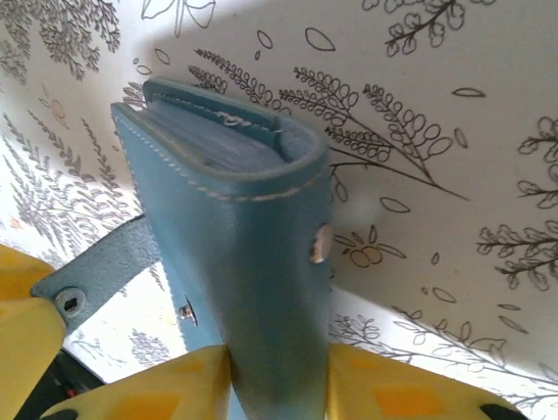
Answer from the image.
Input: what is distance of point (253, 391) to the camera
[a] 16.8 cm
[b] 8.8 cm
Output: b
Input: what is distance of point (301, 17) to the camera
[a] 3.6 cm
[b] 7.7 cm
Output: b
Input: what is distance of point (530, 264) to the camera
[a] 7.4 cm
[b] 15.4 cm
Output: a
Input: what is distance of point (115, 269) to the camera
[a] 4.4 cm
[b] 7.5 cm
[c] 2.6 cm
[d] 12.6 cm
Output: d
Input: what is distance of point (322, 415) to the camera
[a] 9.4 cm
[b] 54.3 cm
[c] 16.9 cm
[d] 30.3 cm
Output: a
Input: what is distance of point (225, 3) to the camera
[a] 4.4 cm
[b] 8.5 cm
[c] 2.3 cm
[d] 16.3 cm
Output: b
